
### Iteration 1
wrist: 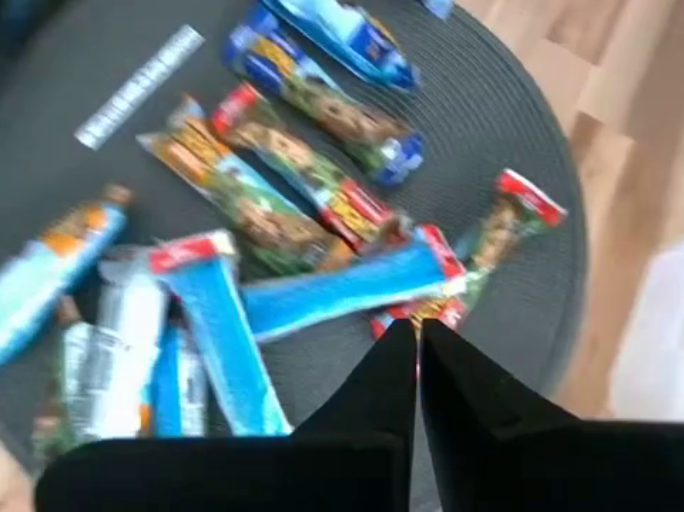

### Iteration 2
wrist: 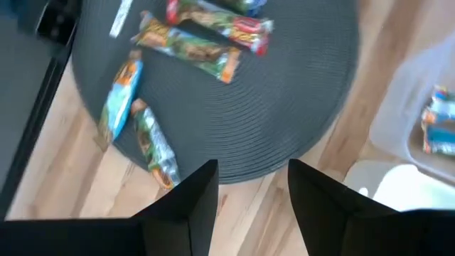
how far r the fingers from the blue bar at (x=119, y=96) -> 21.9 cm
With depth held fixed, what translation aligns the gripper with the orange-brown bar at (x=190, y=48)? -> left 5.8 cm, up 4.9 cm
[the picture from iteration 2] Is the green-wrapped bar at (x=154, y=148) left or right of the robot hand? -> left
